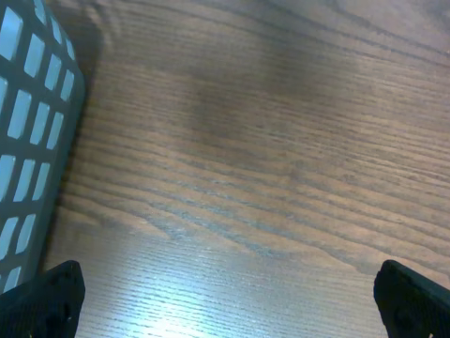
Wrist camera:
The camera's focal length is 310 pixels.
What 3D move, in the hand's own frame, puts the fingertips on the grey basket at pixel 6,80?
4.3 in left; 1.8 in up; 3.2 in forward
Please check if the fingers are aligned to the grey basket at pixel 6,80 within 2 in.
nope
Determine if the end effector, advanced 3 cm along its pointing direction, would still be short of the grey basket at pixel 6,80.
yep
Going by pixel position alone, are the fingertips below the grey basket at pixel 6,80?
yep
